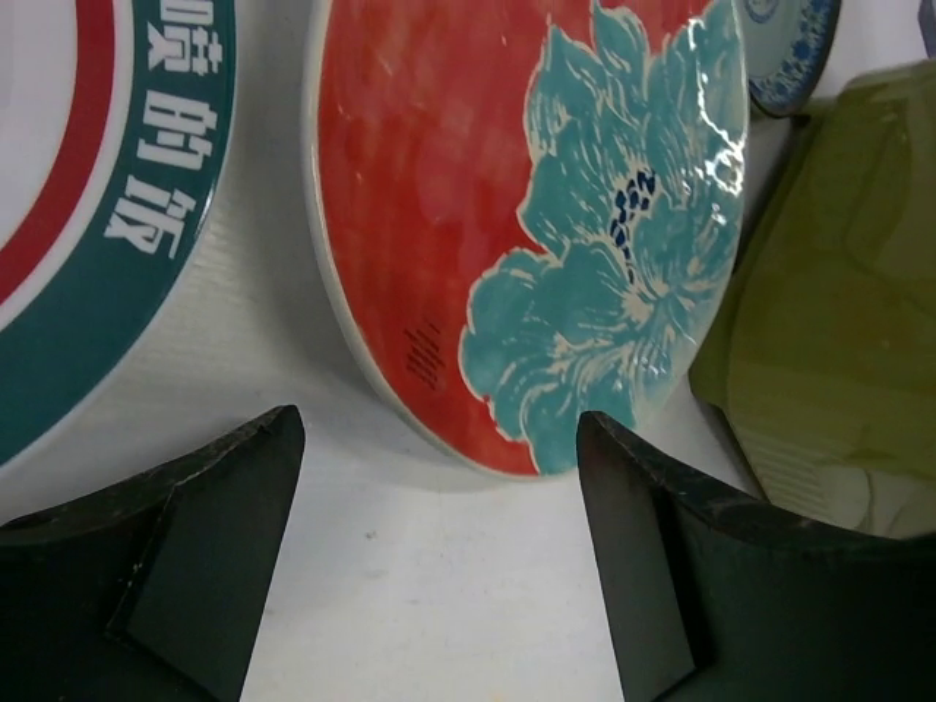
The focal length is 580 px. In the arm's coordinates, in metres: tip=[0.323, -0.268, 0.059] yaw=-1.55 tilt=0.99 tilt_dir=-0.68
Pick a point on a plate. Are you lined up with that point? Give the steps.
Plate: pixel (524, 171)
Where the gripper would land if lowered straight down: (413, 413)
Error right in the image ≈ 0.059 m
Error up in the image ≈ 0.070 m
Image right, in the arm's axes = (cos(yaw), sin(yaw)) = (cos(-1.55), sin(-1.55)) = (0.021, -1.000)
Image up, in the arm's axes = (-sin(yaw), cos(yaw)) = (1.000, 0.021)
Move = error right × image right + error up × image up = 0.059 × (0.021, -1.000) + 0.070 × (1.000, 0.021) = (0.071, -0.058) m
Target = tip + move = (0.323, -0.268) + (0.071, -0.058) = (0.394, -0.326) m
Distance to move = √(0.071² + (-0.058)²) = 0.092 m
Lined up (within 0.02 m)? 0.092 ≥ 0.02, so no
